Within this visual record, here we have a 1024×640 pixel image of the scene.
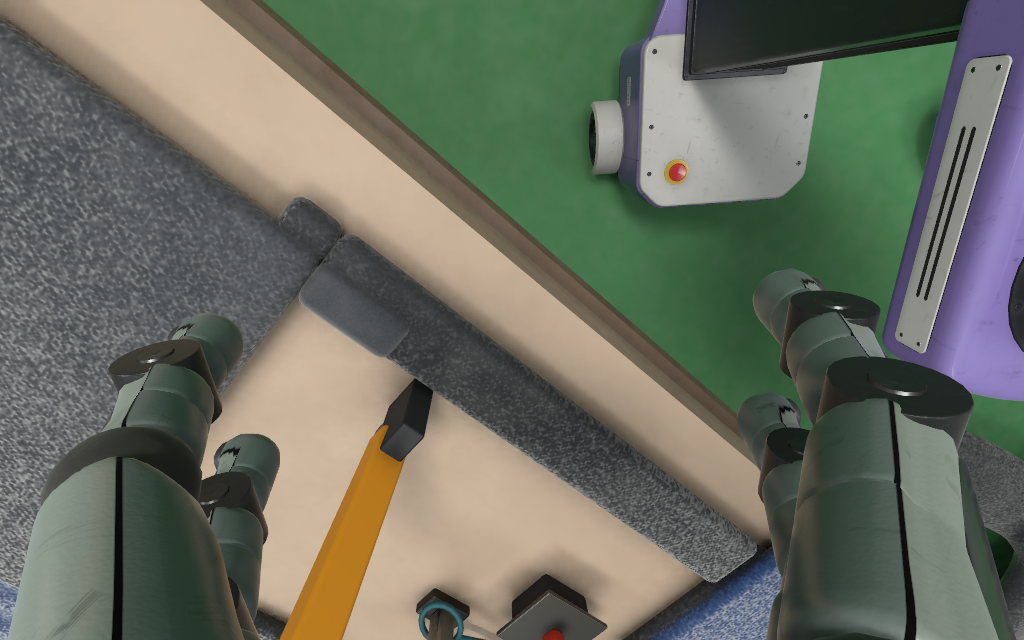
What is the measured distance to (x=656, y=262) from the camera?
1.290 meters

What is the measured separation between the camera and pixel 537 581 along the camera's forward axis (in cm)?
62.5

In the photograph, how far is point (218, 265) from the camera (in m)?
0.420

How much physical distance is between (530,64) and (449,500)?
0.945 meters

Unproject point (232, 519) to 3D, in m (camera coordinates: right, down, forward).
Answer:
(-0.062, 0.044, 0.109)

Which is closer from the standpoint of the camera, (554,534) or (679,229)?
(554,534)

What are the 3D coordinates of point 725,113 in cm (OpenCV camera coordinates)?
(39.8, -38.5, 92.0)

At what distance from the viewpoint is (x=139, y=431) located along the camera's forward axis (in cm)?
7.5

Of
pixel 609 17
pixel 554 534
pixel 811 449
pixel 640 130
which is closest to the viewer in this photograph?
pixel 811 449

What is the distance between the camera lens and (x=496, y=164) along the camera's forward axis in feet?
3.862

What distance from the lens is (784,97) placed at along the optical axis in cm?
91.3

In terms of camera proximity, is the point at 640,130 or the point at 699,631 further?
the point at 640,130

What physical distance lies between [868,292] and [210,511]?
63.95 inches

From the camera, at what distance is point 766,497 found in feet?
0.369

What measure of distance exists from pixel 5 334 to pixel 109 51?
26.5 centimetres

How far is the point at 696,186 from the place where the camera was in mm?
970

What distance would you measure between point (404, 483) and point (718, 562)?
0.390m

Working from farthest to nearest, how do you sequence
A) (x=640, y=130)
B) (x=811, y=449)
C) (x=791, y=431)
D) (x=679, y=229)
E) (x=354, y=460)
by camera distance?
(x=679, y=229) → (x=640, y=130) → (x=354, y=460) → (x=791, y=431) → (x=811, y=449)

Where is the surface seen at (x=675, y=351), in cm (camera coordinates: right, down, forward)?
(46.3, 8.9, 139.6)

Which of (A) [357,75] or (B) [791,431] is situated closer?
(B) [791,431]

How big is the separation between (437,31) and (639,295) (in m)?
0.795

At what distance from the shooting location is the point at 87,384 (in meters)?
0.459

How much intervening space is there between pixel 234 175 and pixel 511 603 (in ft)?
1.949
